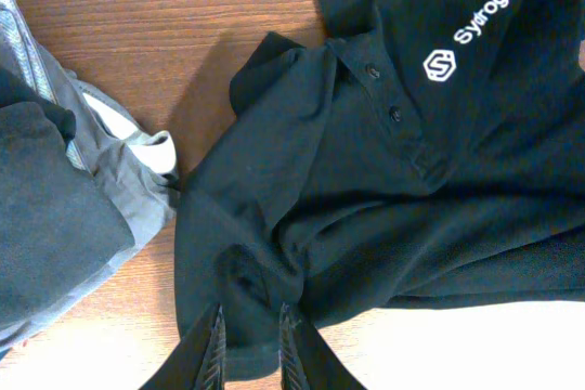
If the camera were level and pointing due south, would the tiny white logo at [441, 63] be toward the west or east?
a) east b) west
b
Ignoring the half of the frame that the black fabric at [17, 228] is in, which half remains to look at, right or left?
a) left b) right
b
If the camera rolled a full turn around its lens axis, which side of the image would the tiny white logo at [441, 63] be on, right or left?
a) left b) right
b
